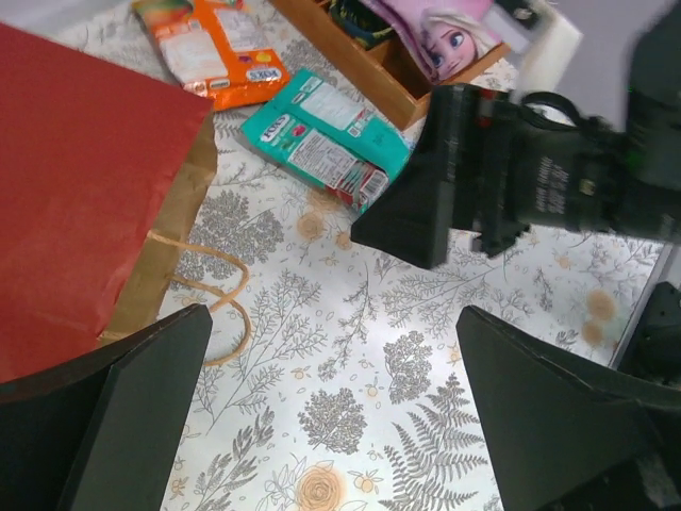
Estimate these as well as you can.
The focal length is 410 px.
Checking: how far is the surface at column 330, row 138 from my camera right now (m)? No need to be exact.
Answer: 0.46 metres
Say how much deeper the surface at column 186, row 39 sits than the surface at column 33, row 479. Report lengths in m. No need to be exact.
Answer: 0.38 metres
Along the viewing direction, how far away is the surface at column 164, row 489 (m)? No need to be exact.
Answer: 0.11 metres
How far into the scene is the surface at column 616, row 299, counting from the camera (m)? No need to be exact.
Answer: 0.51 metres
